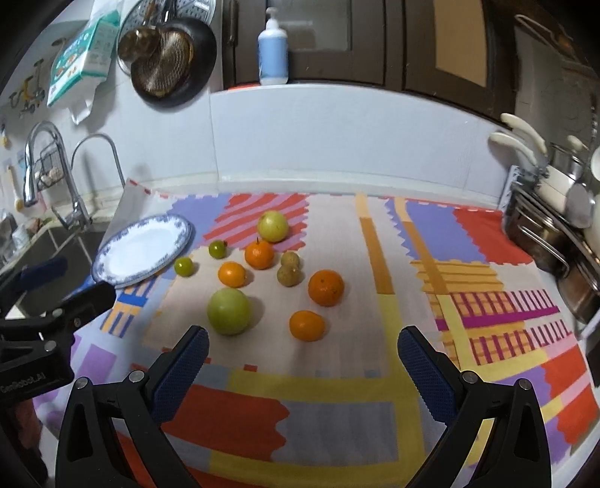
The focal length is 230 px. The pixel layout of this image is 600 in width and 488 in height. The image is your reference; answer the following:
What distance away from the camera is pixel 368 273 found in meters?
0.312

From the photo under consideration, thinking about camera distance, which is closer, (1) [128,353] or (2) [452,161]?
(1) [128,353]

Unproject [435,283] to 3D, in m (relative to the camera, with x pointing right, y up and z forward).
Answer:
(0.191, -0.036, 0.294)

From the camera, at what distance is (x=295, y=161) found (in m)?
0.462

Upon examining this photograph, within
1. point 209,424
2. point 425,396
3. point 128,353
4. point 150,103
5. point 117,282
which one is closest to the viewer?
point 425,396

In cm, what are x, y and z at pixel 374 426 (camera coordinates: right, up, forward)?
(6.2, -14.7, 15.7)

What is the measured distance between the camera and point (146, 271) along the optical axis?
29.3 centimetres

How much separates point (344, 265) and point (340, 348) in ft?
0.431

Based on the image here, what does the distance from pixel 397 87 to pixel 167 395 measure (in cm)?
59.5

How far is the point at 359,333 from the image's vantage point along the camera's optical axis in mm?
238

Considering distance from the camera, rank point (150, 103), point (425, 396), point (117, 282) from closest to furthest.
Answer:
point (425, 396)
point (117, 282)
point (150, 103)

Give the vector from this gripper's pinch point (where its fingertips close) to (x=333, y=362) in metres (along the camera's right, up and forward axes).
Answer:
(0.029, -0.067, 0.082)

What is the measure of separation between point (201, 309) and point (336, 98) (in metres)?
0.430

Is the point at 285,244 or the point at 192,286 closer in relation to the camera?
the point at 192,286

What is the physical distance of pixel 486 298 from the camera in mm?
264

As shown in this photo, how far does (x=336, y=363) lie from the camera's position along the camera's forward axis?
0.211 meters

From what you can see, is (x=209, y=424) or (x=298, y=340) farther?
(x=298, y=340)

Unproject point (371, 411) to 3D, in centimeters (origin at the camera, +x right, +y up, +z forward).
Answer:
(6.2, -13.8, 16.9)

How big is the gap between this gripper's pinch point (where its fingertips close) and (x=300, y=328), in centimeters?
9.8

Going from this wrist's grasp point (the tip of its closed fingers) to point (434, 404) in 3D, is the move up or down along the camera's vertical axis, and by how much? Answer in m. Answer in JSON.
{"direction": "down", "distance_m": 0.018}

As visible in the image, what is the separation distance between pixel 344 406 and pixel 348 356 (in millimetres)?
55

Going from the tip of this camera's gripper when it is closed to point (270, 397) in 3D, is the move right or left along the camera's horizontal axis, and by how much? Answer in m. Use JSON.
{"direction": "left", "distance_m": 0.031}

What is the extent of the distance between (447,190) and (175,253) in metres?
0.580

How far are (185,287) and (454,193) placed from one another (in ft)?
1.925

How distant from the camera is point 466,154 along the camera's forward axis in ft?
1.293

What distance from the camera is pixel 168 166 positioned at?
47.5cm

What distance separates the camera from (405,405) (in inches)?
6.63
